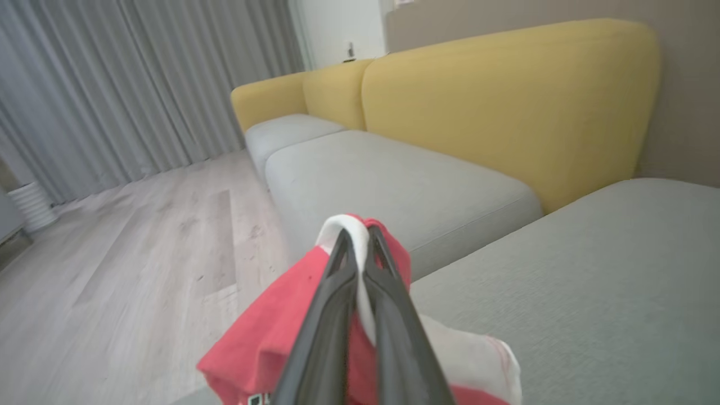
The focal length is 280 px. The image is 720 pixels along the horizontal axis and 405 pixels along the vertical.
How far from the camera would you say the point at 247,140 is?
213.7 centimetres

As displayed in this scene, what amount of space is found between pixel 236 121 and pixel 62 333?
2.63 metres

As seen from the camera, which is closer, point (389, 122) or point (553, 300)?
point (553, 300)

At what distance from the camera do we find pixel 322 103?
2024mm

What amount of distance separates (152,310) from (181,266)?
10.66 inches

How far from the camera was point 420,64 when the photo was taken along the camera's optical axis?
1.01 meters

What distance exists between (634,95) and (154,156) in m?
3.68

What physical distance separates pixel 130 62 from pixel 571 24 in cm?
345.6

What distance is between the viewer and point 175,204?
2.00 metres

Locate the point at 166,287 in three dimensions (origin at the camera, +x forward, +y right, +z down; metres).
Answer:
(1.153, -0.832, 0.313)

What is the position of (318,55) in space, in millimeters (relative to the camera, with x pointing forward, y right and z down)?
(2694, -424, -1582)

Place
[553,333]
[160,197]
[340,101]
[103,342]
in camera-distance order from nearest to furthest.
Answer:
[553,333] < [103,342] < [340,101] < [160,197]

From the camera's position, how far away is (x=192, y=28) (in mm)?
2638

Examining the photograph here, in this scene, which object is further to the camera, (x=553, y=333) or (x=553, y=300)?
(x=553, y=300)

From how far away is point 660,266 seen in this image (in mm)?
344

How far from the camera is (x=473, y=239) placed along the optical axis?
59.1 cm

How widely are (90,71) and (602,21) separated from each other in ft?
12.07

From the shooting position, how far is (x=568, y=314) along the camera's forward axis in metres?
0.32

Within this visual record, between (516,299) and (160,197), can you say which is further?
(160,197)

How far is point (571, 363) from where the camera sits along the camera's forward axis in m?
0.27

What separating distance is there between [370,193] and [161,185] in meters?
2.61

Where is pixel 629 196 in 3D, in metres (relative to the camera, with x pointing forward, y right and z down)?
(0.519, 0.527, -0.037)

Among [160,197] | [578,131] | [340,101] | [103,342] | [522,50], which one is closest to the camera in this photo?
[578,131]
